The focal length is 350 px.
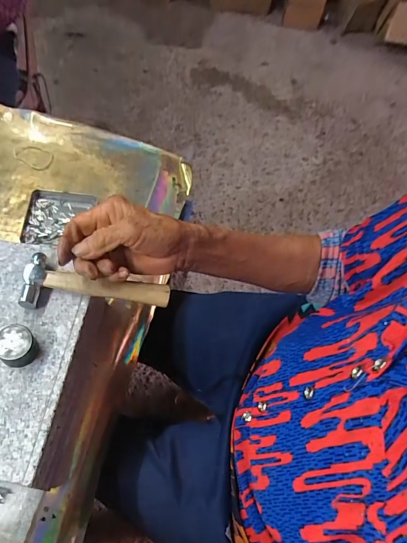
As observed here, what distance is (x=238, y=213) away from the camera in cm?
131.1

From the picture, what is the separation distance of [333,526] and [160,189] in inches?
19.24

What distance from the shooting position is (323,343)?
324 millimetres

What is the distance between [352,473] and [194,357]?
1.012ft

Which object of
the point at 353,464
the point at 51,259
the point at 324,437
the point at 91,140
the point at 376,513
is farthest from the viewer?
the point at 91,140

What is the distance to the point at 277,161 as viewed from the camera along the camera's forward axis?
4.823ft

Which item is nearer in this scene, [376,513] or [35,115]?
[376,513]

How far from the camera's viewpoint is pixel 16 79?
910mm

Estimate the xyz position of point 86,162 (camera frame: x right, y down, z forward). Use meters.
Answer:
(-0.190, -0.156, 0.580)

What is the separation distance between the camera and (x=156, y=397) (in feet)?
2.903

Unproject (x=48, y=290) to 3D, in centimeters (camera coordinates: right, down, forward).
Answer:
(-16.5, 2.2, 34.8)

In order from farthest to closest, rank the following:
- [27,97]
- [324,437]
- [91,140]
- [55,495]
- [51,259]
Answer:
1. [27,97]
2. [91,140]
3. [51,259]
4. [55,495]
5. [324,437]

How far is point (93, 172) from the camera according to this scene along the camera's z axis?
0.567 meters

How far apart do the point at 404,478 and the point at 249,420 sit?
179mm

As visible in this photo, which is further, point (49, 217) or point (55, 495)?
point (49, 217)

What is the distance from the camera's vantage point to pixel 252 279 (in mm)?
405

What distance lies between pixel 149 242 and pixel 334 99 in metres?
1.575

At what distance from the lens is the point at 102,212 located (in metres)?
0.336

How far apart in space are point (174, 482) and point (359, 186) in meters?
1.330

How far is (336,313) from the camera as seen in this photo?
361 millimetres

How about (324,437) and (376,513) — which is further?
(324,437)

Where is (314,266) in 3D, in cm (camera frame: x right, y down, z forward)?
(11.1, 0.5, 41.0)

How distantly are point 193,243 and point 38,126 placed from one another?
0.404 metres
